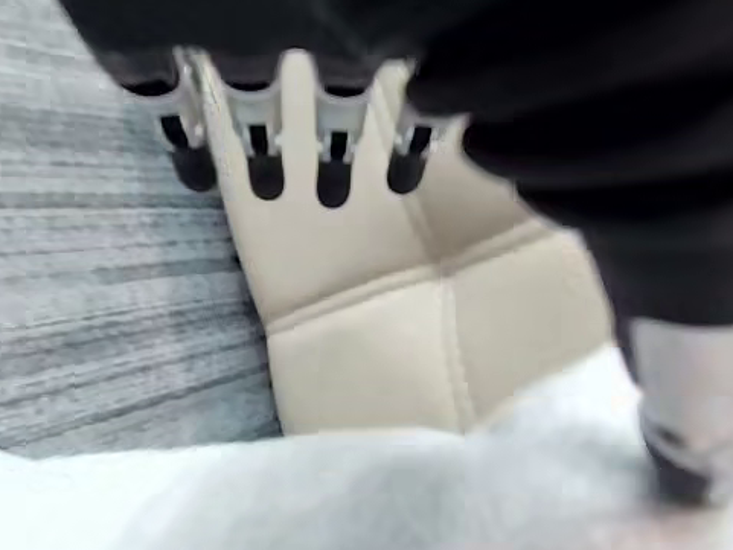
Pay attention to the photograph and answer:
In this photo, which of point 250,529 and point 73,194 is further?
point 73,194

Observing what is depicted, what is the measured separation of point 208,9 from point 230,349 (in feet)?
1.037

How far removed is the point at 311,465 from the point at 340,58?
88mm

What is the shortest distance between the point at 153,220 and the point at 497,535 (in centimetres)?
31.3

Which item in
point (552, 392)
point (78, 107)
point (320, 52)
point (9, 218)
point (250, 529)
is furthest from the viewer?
point (78, 107)

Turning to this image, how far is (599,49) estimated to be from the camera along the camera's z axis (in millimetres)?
42

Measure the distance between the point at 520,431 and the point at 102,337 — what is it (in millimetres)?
272

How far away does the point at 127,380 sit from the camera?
0.288 m

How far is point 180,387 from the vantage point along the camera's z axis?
0.311m

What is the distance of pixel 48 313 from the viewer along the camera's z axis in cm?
26.3

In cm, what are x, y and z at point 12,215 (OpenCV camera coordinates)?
(-21.3, -3.6, 26.2)

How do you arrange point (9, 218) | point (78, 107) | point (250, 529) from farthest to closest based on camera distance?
point (78, 107)
point (9, 218)
point (250, 529)

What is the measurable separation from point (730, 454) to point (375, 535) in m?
0.057

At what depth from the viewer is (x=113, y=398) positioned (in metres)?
0.279

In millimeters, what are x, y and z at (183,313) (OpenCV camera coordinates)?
(-133, 28, 323)

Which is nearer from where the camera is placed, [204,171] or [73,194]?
[204,171]

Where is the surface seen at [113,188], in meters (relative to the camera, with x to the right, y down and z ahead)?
(-0.177, -0.060, 0.309)

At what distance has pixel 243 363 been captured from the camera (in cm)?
34.9

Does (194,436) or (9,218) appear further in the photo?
(194,436)

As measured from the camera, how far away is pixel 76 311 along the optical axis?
27.5 cm

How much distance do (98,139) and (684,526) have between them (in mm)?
361

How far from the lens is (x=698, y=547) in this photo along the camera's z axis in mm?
71

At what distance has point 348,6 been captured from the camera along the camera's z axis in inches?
1.93
